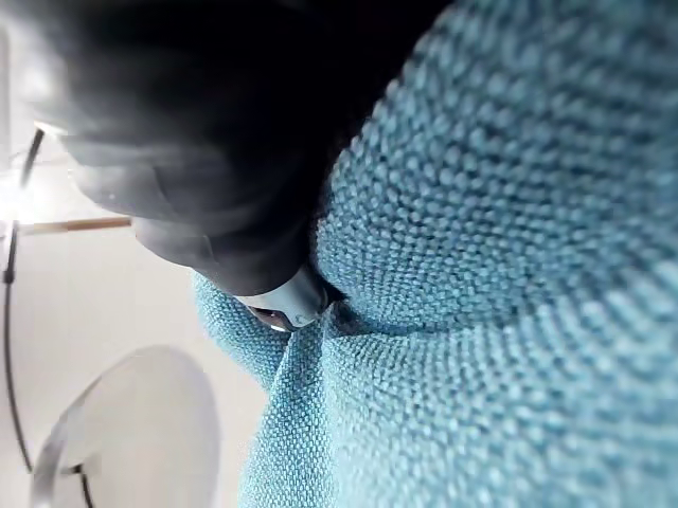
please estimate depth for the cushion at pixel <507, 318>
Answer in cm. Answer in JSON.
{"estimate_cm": 5.8}
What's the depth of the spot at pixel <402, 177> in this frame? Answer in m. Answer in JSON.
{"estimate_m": 0.051}
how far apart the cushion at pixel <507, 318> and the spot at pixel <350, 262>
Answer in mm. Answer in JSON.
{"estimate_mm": 31}
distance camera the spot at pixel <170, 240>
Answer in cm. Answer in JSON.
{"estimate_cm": 6.7}
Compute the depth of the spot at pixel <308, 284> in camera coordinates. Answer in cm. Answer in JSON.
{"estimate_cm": 7.8}
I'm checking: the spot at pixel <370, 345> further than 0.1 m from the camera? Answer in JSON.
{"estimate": false}
